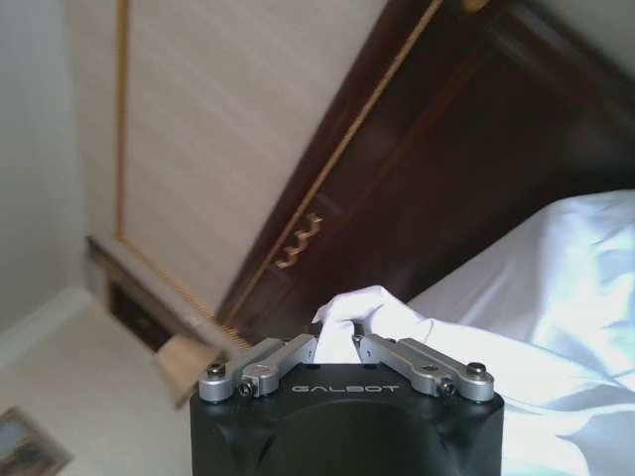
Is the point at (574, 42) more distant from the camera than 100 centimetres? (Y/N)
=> N
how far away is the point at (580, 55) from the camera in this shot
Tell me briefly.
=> Roughly 65.3 centimetres from the viewpoint.
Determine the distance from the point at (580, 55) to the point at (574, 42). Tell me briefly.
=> Estimated: 2.4 centimetres.
